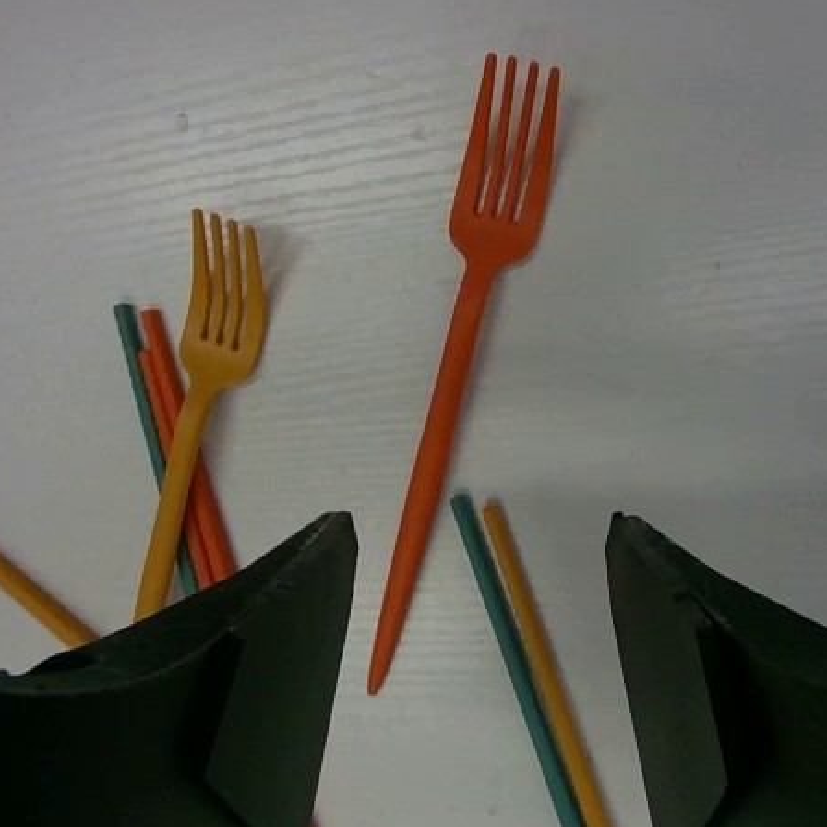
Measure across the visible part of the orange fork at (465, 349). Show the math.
Physical span ≈ 16.1 cm
Edges: (396, 648), (532, 63)
Span in pixels = sqrt((532 - 396)^2 + (648 - 63)^2) = 601 px
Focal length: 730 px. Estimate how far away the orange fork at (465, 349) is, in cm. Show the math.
Distance = focal length * physical span / span in pixels = 730 * 16.1 / 601 = 19.6 cm
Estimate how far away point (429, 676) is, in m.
0.214
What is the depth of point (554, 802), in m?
0.214
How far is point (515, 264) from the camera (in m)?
0.185
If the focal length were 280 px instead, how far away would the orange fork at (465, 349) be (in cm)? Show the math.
Distance = focal length * physical span / span in pixels = 280 * 16.1 / 601 = 7.5 cm
